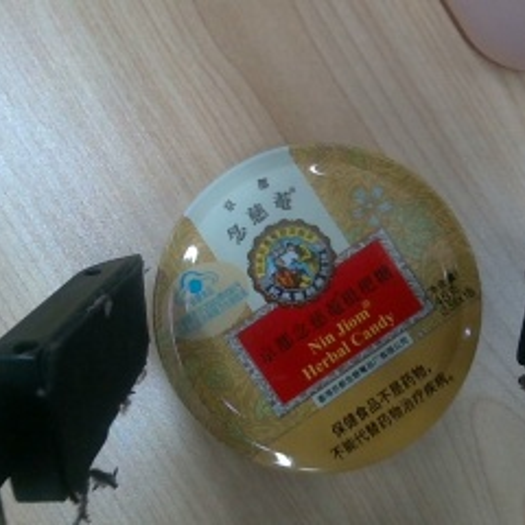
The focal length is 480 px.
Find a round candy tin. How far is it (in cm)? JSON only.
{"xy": [316, 287], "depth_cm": 10.0}
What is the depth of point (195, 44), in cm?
11.9
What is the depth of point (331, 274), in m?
0.100
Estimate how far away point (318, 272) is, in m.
0.100
